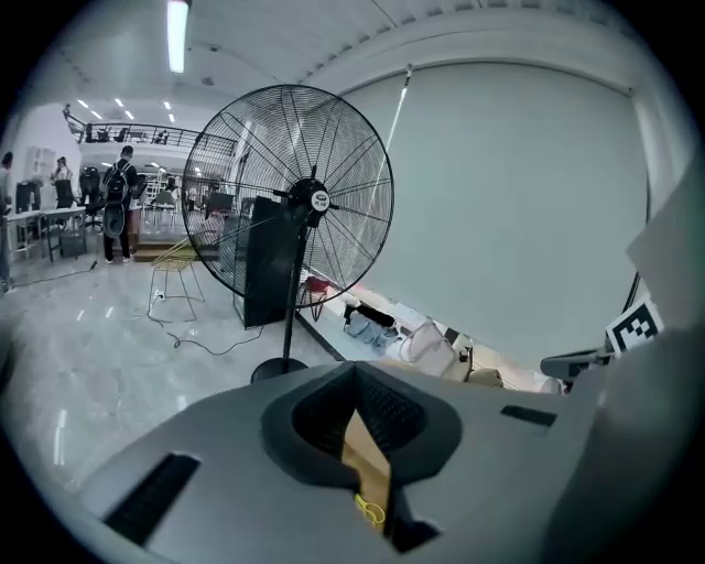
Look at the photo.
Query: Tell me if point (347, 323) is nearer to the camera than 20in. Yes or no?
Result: No.
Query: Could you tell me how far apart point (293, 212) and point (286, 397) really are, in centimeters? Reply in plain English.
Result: Measured point to point, point (293, 212) and point (286, 397) are 57cm apart.
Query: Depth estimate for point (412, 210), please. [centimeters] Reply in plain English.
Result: The distance between the lens and point (412, 210) is 97cm.
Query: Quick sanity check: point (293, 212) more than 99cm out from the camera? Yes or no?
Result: No.
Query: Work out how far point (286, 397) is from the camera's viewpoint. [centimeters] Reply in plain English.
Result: Point (286, 397) lies at roughly 6cm from the camera.
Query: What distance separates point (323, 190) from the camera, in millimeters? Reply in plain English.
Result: From the viewpoint of this photo, point (323, 190) is 509mm away.
